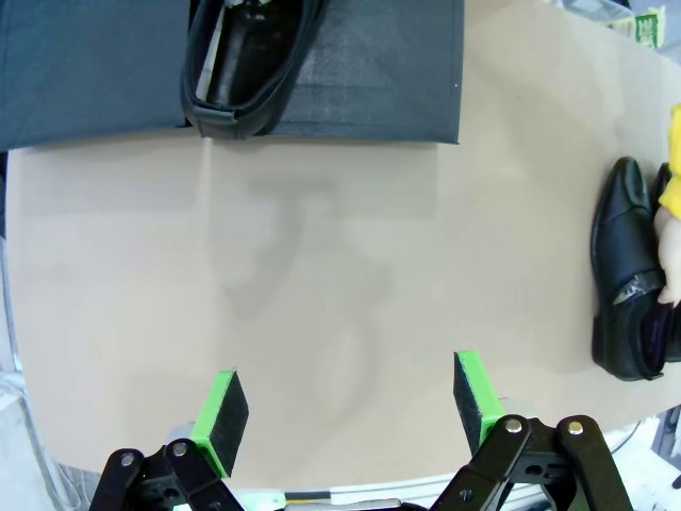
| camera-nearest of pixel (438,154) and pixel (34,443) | pixel (438,154) |
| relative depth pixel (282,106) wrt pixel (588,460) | 205 mm |
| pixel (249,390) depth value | 376 mm |
